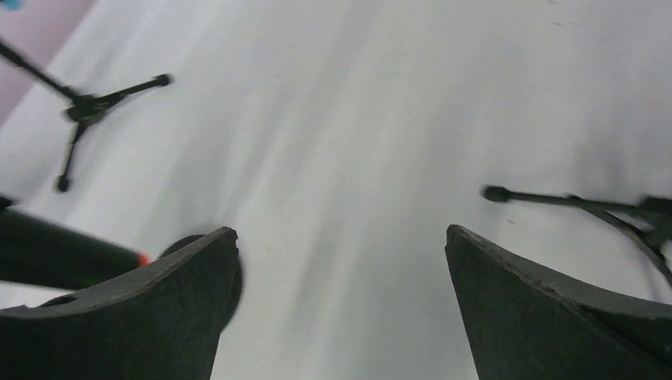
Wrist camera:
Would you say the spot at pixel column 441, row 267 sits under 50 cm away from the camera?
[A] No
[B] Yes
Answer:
B
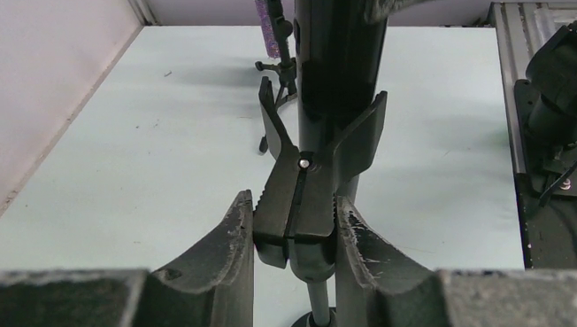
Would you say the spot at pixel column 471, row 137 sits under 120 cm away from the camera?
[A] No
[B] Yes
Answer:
B
